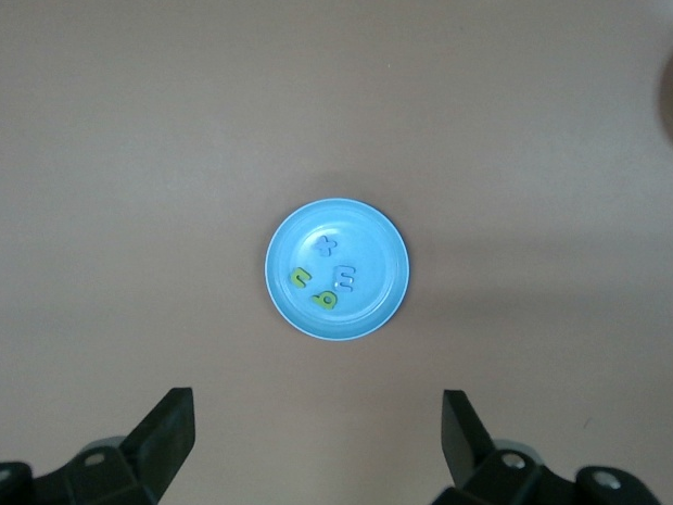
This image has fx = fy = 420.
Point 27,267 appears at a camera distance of 62 centimeters.
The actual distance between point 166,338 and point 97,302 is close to 12 centimeters.
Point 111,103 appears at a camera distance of 59 centimeters.
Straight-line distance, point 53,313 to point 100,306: 7 centimeters.
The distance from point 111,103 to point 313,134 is 29 centimeters.
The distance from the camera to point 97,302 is 63 centimeters.
